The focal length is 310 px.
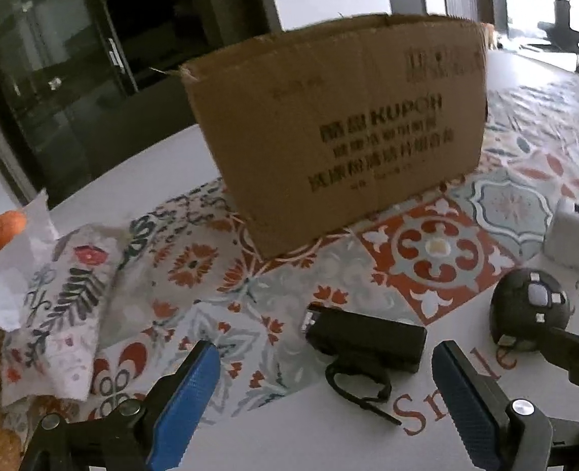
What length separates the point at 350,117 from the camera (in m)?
0.192

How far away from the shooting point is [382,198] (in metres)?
0.248

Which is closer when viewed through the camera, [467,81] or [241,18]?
[467,81]

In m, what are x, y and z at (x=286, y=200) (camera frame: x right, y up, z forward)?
(-0.002, 0.025, 0.217)

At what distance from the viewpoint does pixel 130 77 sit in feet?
3.954

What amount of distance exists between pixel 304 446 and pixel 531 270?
0.173 m

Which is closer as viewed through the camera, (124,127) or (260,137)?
(260,137)

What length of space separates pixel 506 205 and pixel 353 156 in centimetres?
14.8

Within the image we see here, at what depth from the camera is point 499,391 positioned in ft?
0.220

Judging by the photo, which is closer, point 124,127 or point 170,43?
point 124,127

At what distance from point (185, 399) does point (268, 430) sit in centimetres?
9.4

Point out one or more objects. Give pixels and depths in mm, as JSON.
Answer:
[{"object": "black box", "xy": [368, 340], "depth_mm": 150}]

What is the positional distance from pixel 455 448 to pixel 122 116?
0.790m

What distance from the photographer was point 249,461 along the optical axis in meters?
0.141

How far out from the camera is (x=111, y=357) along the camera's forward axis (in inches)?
8.77

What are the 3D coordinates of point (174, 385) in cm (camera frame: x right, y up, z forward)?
(-3.7, -4.6, 8.5)

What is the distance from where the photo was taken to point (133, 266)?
11.99 inches

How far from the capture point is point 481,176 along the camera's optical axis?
0.261m
